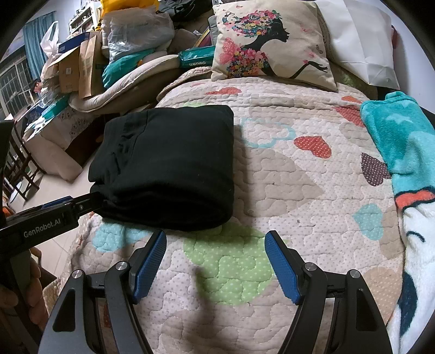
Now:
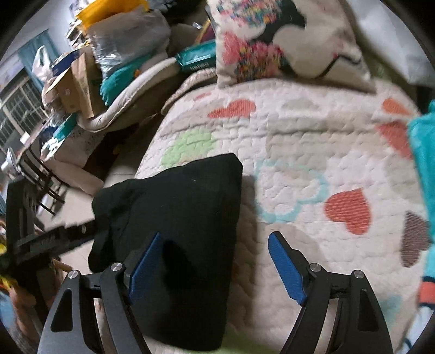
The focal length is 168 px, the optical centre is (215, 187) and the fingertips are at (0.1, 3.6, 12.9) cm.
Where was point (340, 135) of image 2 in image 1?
[304, 109]
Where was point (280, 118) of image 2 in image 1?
[259, 96]
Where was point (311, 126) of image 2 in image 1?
[282, 102]
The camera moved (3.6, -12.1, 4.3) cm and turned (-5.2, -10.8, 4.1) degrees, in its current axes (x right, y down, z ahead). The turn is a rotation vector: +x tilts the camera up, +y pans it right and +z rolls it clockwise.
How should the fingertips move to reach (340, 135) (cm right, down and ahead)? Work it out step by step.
Same point in image 1: (304, 109)
Lens distortion: too large to triangulate
Depth by eye ~ 18.4 cm
Right of the camera ~ 18.1 cm
Down from the camera ~ -7.5 cm
From the fingertips = (right, down, depth) - fingertips = (18.1, -7.5, 18.4) - (0.1, 3.6, 12.9) = (18.0, -11.1, 5.5) cm
Between the fingers? no
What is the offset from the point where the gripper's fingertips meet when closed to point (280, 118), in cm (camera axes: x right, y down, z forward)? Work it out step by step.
Same point in image 1: (259, 96)
Lens distortion: too large to triangulate
Depth by eye ~ 22.7 cm
Right of the camera ~ 9.9 cm
Down from the camera ~ -10.6 cm
From the fingertips = (right, down, depth) - fingertips = (9.9, -10.6, 22.7) - (0.1, 3.6, 12.9) = (9.8, -14.2, 9.8) cm
Between the fingers? no
